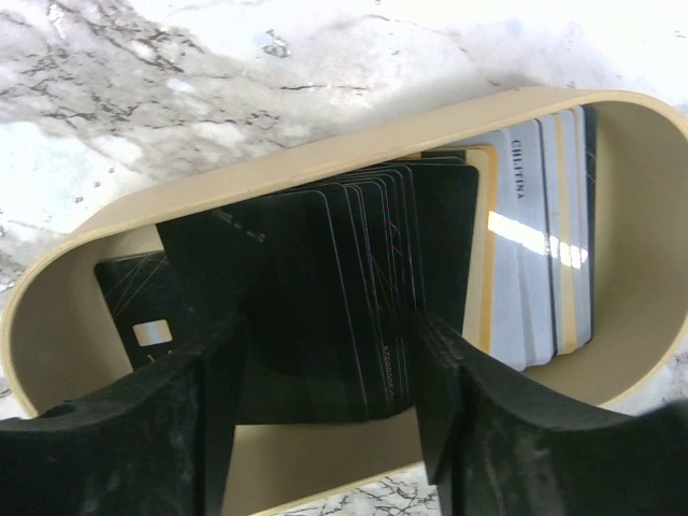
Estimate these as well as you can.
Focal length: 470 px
How far away from the viewer does the point at (366, 355) sit, in millimetres? Leave out the unit.
Answer: 146
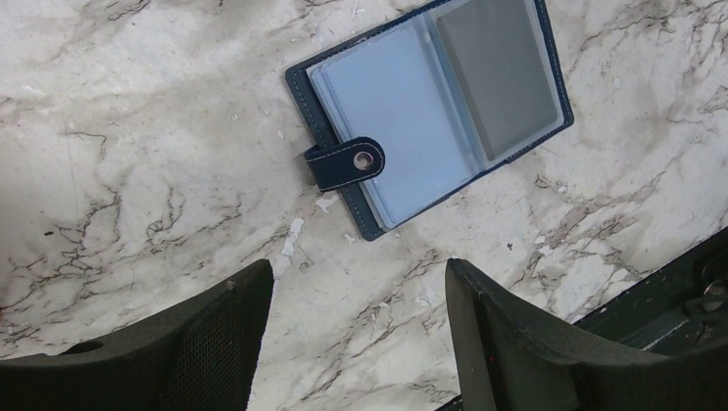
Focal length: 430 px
How far away from the viewer does the point at (242, 395) sit, in millimetres? Leave out the unit.
Answer: 115
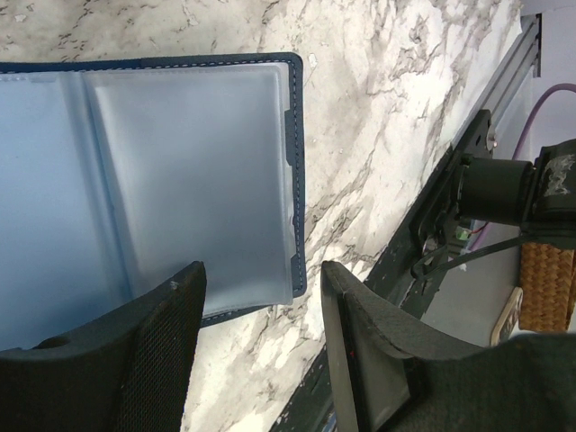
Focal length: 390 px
How far away from the viewer does the point at (82, 322) sit, in millimetres? Leave out the unit.
Answer: 128
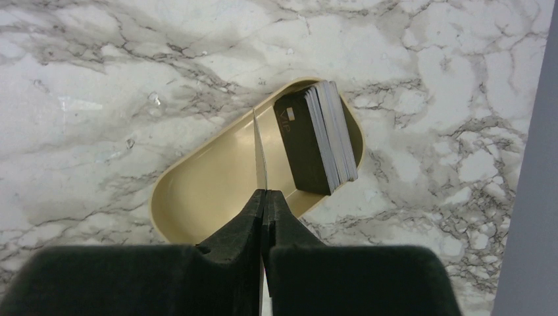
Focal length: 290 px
How far away from the viewer does the point at (190, 162) sit, in millimetres? Leave out the unit.
Answer: 262
